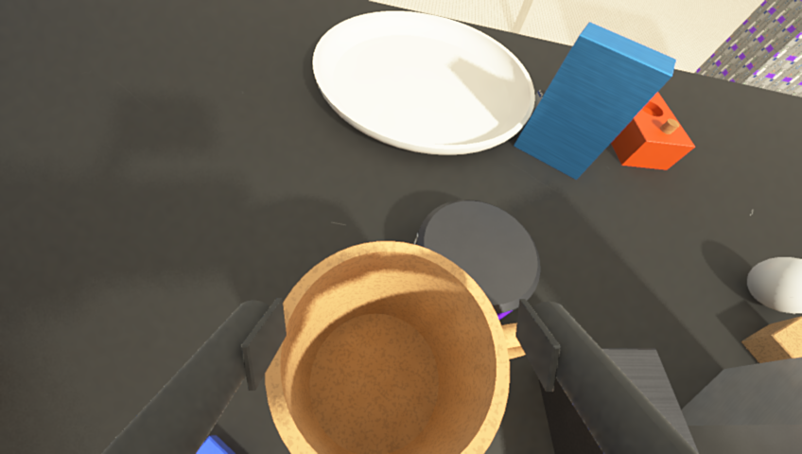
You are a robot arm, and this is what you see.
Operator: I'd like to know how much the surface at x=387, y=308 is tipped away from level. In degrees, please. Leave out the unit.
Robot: 87
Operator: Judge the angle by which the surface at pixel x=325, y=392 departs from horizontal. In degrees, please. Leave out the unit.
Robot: 0
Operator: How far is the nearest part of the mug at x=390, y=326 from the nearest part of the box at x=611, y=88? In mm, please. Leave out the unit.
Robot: 189
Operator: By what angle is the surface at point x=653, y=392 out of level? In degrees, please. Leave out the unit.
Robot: 0
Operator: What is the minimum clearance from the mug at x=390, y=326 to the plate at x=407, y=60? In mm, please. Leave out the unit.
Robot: 133
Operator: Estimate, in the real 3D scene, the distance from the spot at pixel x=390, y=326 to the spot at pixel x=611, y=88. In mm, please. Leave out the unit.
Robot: 239
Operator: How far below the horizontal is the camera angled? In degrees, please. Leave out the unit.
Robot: 57
